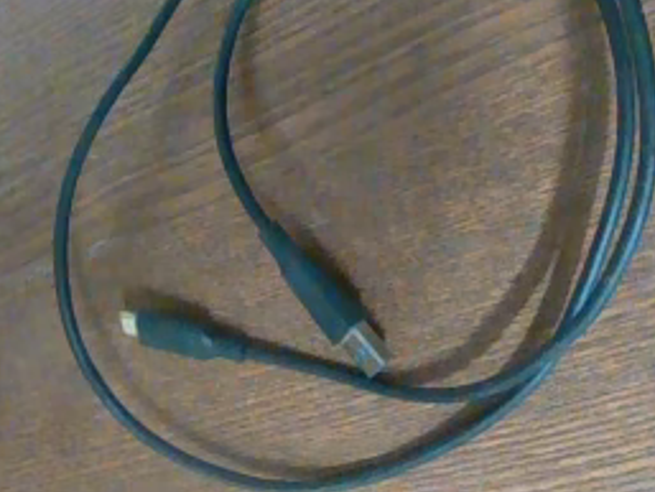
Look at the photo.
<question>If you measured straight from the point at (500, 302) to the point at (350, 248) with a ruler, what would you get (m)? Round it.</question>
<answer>Just about 0.04 m.</answer>
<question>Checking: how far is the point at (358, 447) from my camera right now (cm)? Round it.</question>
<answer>Looks like 23 cm.</answer>
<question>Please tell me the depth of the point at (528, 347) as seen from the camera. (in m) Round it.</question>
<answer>About 0.21 m from the camera.</answer>
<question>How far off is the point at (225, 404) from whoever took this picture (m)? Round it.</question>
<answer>0.25 m, roughly.</answer>
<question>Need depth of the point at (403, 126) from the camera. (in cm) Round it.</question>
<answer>Estimated at 22 cm.</answer>
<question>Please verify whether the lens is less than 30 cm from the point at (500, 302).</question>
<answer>Yes.</answer>
